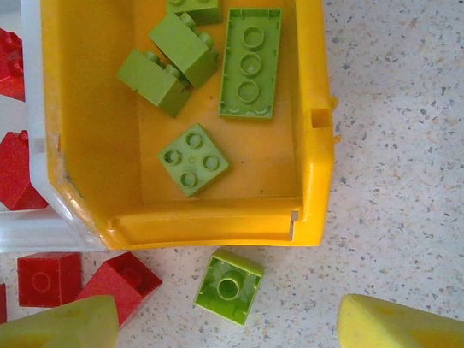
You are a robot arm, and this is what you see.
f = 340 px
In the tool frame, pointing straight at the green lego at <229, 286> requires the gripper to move down.
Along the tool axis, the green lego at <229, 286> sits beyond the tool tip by 82 mm.
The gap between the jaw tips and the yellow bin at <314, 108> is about 81 mm.
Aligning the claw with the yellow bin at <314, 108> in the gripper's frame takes 34 mm right and 43 mm up.
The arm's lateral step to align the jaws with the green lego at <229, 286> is 3 mm right.
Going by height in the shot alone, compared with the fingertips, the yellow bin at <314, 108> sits higher.
